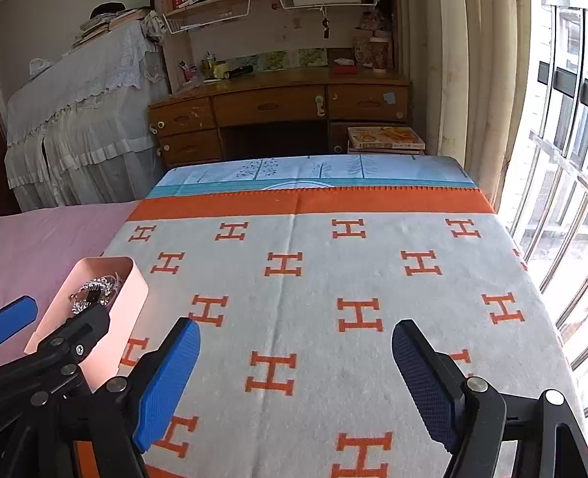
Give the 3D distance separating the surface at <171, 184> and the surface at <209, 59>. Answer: The distance is about 1272 millimetres.
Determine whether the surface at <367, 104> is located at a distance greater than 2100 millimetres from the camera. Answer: nope
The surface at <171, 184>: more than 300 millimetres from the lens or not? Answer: yep
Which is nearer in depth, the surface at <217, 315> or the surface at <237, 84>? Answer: The nearer one is the surface at <217, 315>.
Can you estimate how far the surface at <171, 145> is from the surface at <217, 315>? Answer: Best guess: 1269 millimetres.
